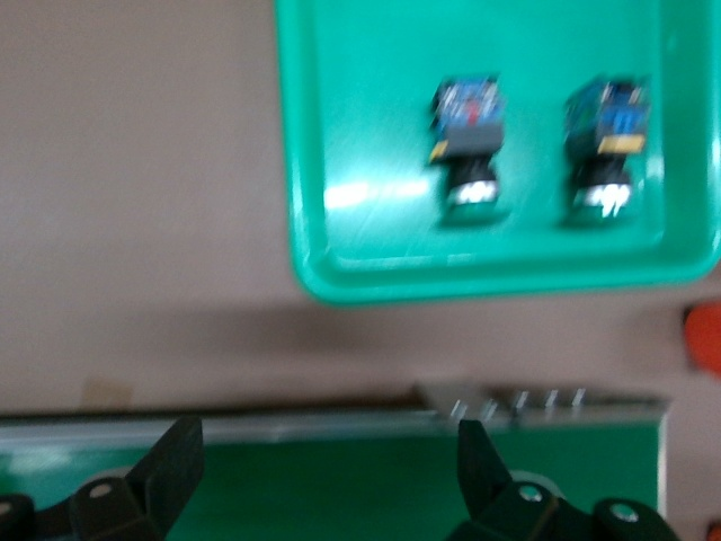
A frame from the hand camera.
[request] Where along the depth axis is point x=452, y=224, counting from the camera in millimetres? Digits only.
[reply] 268
[request] What's the camera depth reading for point x=281, y=313 in millimetres? Digits only.
[reply] 266
[request] I'd like the distance from the camera to point x=76, y=356. Give it in millimetres. Digits only.
[reply] 262
[request] If I'm looking through this camera, how far away is point x=336, y=158 in millimetres? Digits only.
[reply] 263
[request] Would you say point x=370, y=324 sits under 200 millimetres away from the camera? Return a boolean.
[reply] False
[request] Which of these two is further from the camera: point x=606, y=156, point x=677, y=304?
[reply] point x=677, y=304
[request] Please determine how far apart point x=281, y=313 and point x=606, y=156 are. Give it in millimetres. Digits only.
[reply] 206
